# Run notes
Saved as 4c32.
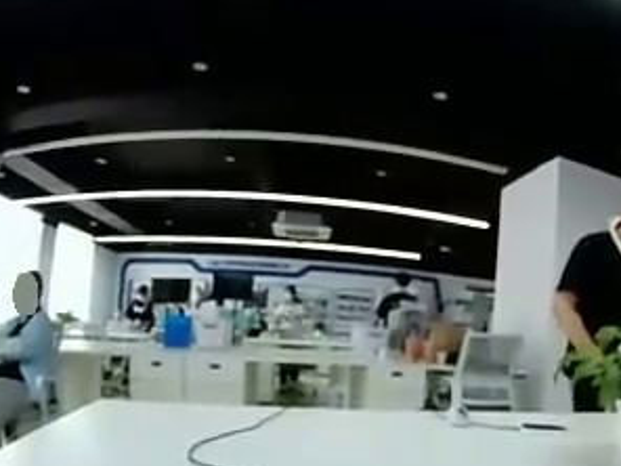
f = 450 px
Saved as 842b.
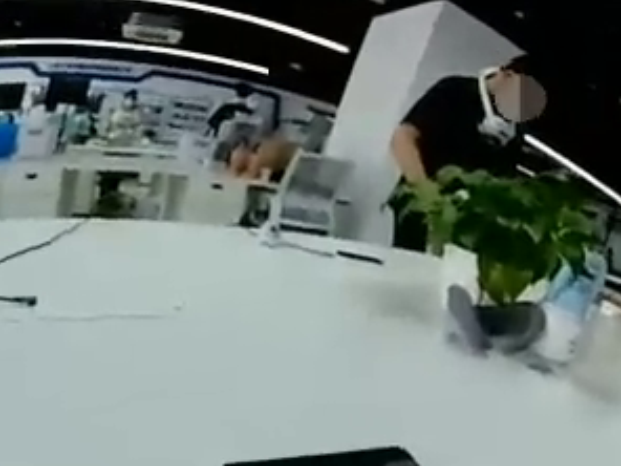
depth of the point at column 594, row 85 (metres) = 3.01
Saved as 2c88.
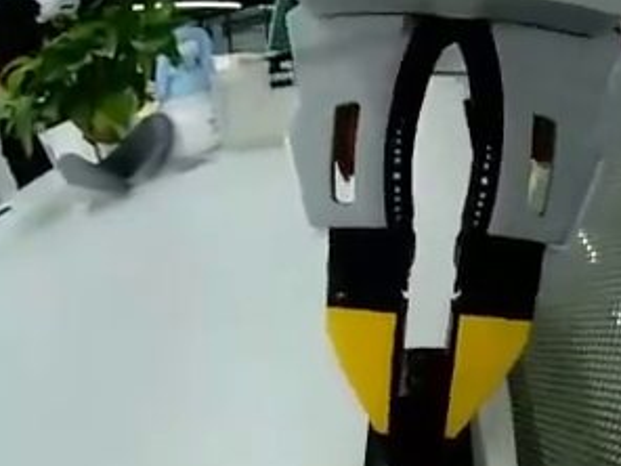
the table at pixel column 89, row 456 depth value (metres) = 0.17
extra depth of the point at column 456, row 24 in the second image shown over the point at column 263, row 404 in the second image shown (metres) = 2.52
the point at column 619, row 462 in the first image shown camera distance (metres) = 0.61
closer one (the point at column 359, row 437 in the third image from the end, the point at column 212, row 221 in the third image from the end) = point at column 359, row 437 in the third image from the end
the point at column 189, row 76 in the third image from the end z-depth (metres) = 2.73
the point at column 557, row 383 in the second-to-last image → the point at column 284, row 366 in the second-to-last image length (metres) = 0.42
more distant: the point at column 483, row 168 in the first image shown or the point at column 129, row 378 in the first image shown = point at column 483, row 168 in the first image shown
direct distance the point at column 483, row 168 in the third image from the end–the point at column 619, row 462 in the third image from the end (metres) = 3.22
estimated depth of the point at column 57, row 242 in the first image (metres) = 4.12
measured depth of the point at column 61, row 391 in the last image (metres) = 0.22
